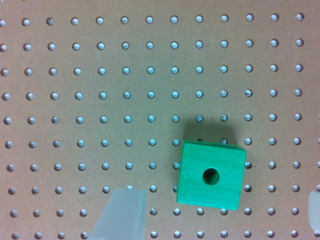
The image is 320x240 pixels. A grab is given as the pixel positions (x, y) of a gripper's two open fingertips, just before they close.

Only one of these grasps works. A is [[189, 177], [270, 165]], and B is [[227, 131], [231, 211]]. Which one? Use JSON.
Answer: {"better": "B", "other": "finger_hits_object"}

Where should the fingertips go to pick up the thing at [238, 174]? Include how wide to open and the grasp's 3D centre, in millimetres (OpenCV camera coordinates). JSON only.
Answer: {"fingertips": [[168, 165], [247, 175]], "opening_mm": 83, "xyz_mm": [49, 53, 318]}

